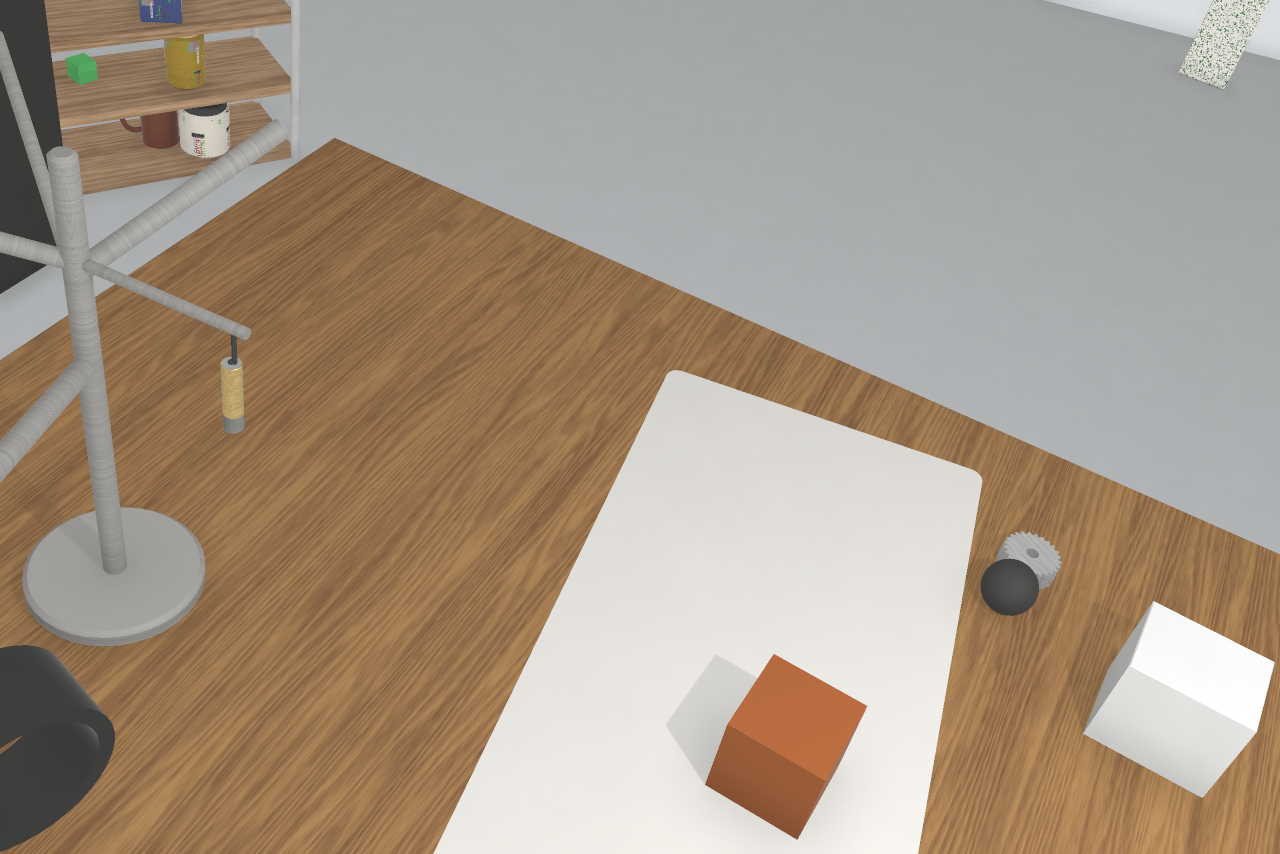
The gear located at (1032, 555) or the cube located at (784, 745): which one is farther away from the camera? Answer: The gear.
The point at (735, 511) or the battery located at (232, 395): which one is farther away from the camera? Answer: The point at (735, 511).
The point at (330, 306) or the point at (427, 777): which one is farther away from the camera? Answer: The point at (330, 306).
